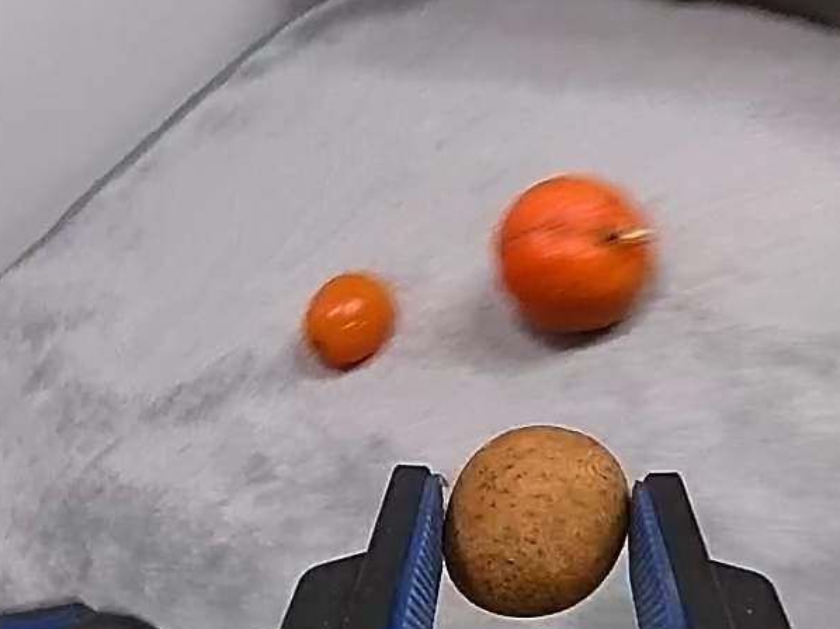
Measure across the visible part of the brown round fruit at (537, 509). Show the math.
True span ≈ 3.0 cm
Edge pixels: (524, 616), (548, 427)
Span in the image = sqrt((548 - 524)^2 + (616 - 427)^2) = 191 px
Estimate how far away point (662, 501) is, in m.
0.11
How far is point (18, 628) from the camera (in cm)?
14.2
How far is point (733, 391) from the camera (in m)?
0.20
